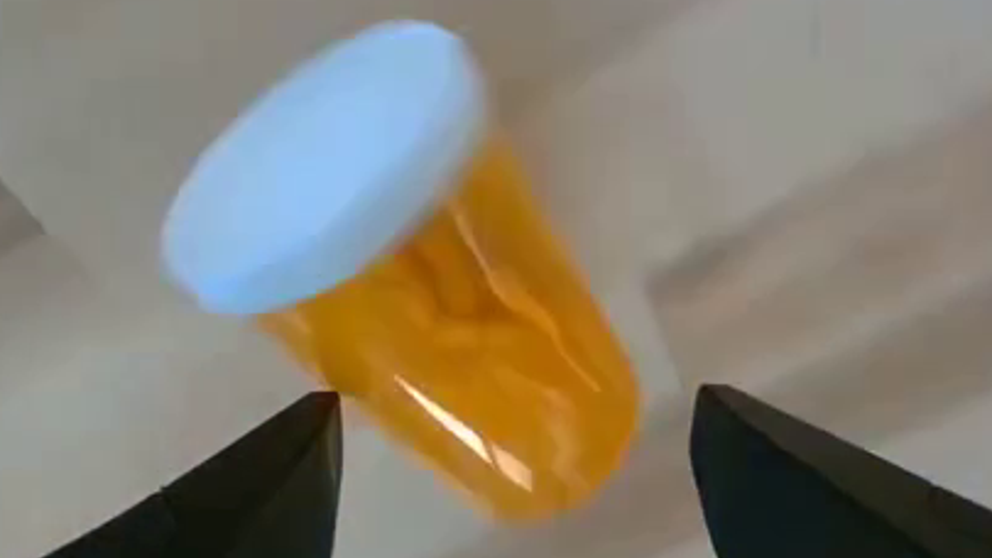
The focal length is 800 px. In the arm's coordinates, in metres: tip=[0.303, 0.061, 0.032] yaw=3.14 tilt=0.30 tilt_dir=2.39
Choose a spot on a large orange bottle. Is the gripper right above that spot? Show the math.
Large orange bottle: pixel (422, 272)
Where the gripper would land: (509, 395)
Offset right in the picture: about -0.011 m
Offset up in the picture: about 0.018 m
Picture right, in the arm's axes = (cos(yaw), sin(yaw)) = (cos(3.14), sin(3.14)) = (-1.000, 0.002)
Picture up, in the arm's axes = (-sin(yaw), cos(yaw)) = (-0.002, -1.000)
Move = offset right * picture right + offset up * picture up = -0.011 * (-1.000, 0.002) + 0.018 * (-0.002, -1.000) = (0.011, -0.018) m
Goal = tip + move = (0.303, 0.061) + (0.011, -0.018) = (0.314, 0.043) m
Length of the move = sqrt(0.011^2 + (-0.018)^2) = 0.021 m
Lined up (within 0.02 m)? 0.021 >= 0.02, so no
